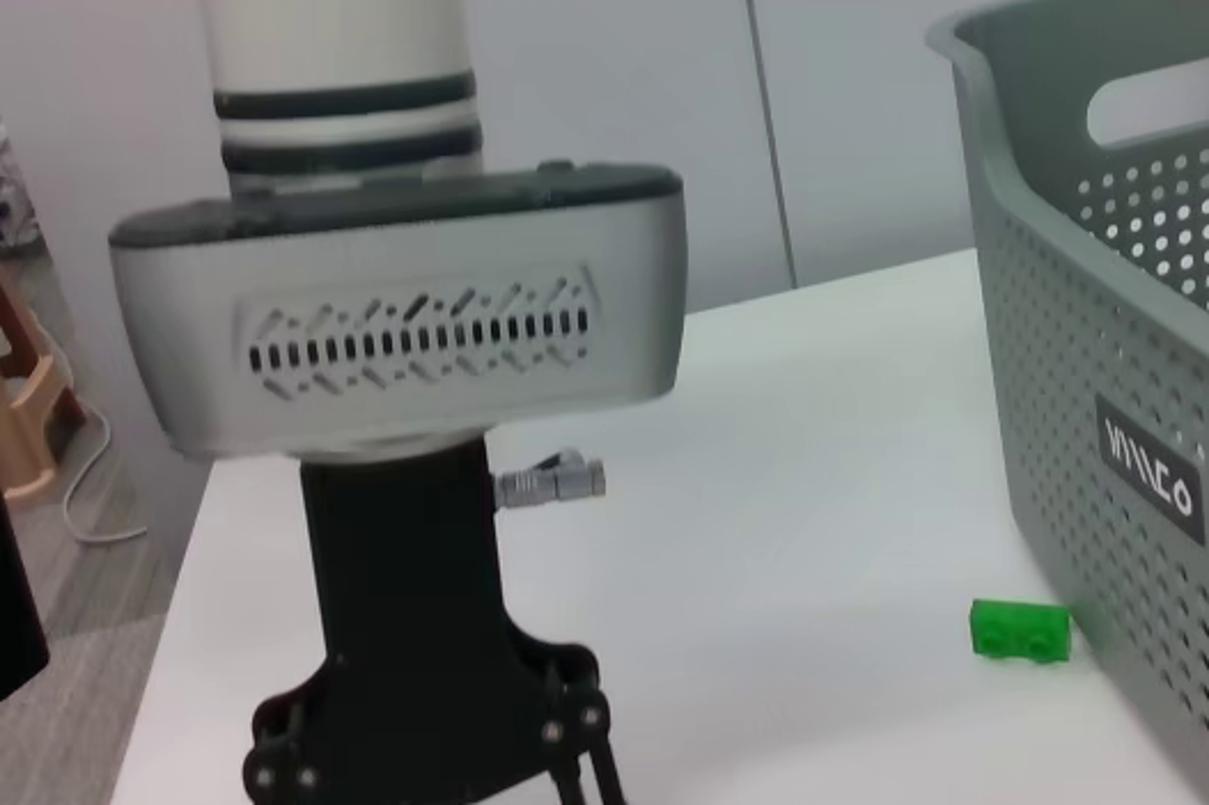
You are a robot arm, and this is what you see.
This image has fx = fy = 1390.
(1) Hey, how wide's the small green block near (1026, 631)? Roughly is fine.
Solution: 19 mm
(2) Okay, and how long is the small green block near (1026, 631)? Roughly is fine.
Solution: 31 mm
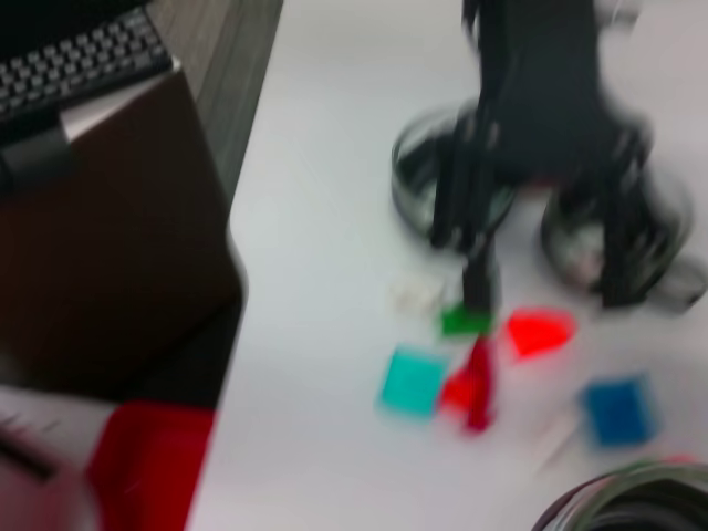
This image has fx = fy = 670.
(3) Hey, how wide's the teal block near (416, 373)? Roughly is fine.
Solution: 29 mm
